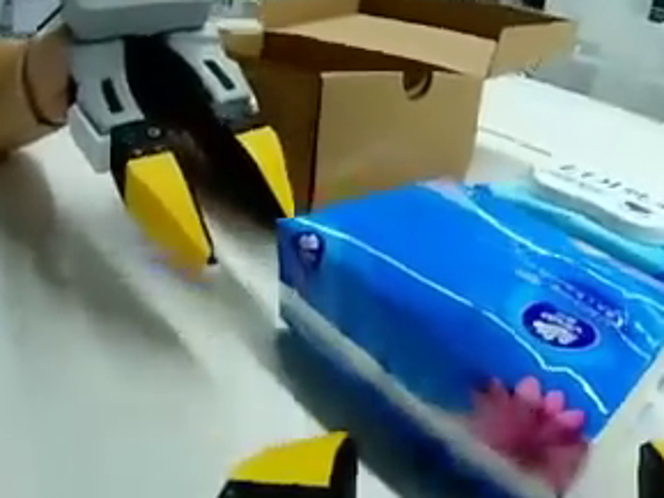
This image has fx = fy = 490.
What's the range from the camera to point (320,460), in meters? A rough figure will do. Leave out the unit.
0.10
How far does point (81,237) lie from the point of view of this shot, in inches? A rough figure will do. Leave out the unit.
10
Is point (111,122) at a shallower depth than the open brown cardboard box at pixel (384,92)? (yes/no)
yes
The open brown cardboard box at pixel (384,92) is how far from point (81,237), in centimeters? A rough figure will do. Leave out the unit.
20
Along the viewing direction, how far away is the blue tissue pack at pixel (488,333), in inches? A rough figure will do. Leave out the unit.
5
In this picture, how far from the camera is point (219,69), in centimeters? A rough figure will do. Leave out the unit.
23
